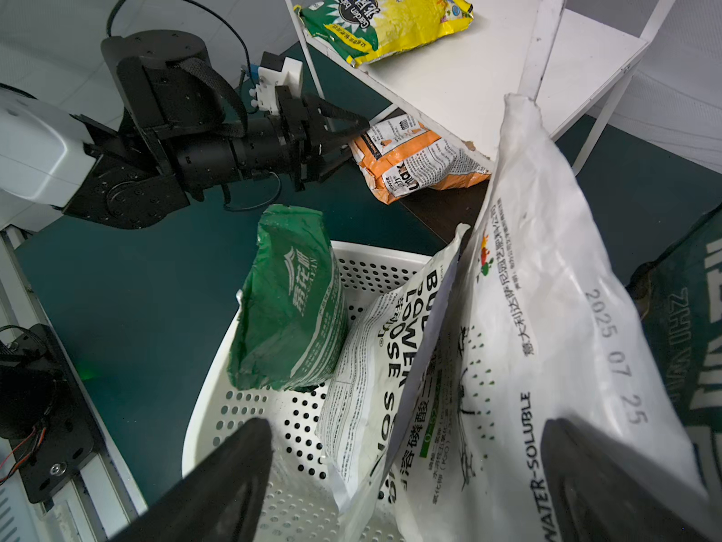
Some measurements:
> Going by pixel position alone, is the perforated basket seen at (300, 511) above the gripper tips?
no
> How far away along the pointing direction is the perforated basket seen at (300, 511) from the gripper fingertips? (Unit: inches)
3.4 in
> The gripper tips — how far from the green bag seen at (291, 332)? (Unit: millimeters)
140 mm
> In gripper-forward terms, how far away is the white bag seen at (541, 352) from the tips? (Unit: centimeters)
2.2 cm
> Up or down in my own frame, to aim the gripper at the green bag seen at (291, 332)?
down
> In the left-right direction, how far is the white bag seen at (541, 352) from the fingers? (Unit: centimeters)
5.0 cm to the right
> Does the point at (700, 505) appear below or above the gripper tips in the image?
below
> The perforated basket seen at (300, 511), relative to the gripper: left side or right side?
left
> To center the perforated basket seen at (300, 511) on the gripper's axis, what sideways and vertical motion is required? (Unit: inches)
3.5 in to the left, then 8.2 in down
